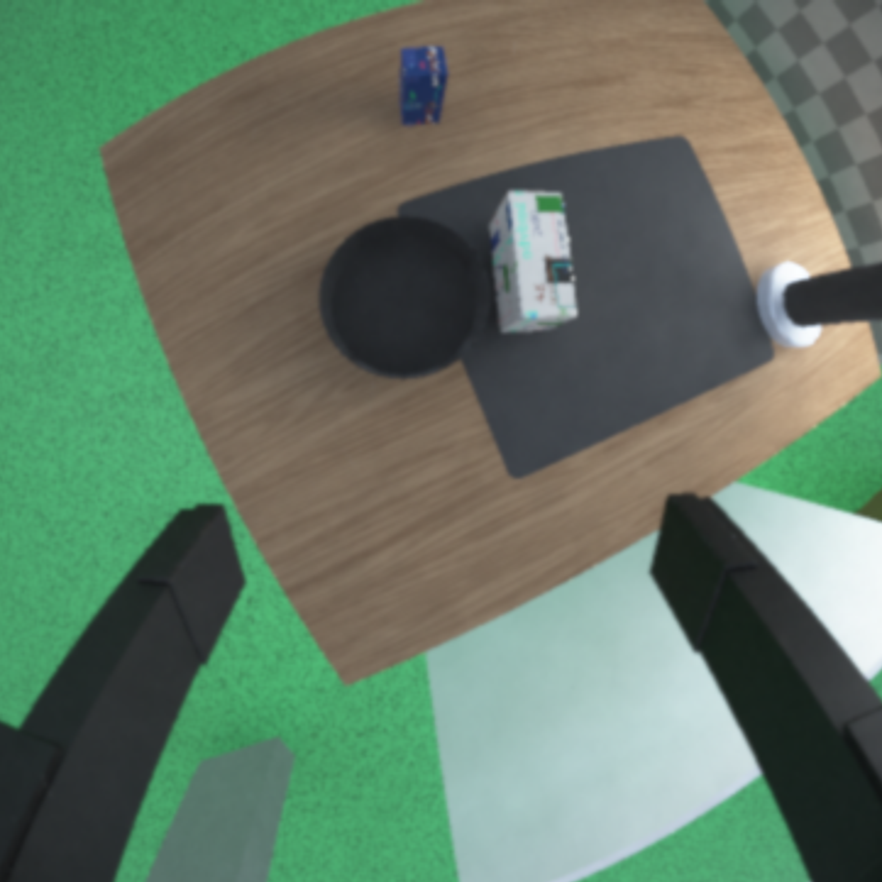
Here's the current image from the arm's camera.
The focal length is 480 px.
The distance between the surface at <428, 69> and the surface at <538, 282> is 19.0 cm.
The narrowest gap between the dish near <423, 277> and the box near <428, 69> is 10.7 cm.
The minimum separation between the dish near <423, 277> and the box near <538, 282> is 1.3 cm.
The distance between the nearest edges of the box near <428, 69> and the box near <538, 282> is 11.1 cm.
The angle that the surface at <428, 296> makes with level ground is 0 degrees.
